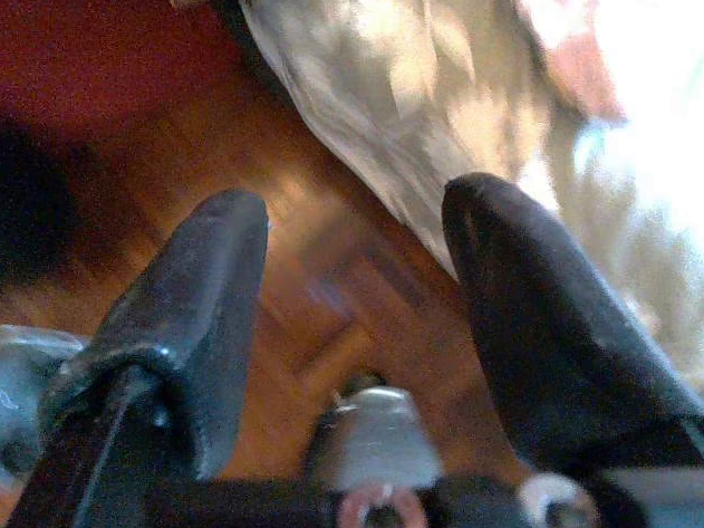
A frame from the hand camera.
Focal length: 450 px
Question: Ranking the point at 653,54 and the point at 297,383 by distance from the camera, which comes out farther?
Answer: the point at 297,383

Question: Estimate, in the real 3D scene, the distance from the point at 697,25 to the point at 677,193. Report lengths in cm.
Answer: about 8.4cm

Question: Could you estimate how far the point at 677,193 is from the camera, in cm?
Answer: about 24.1cm

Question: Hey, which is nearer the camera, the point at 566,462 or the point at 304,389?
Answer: the point at 566,462

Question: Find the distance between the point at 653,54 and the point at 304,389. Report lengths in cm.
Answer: about 55.6cm

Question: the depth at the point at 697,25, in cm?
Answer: about 22.4cm

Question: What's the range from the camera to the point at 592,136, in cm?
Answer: about 24.1cm

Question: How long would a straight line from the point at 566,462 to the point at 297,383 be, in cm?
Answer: about 61.0cm

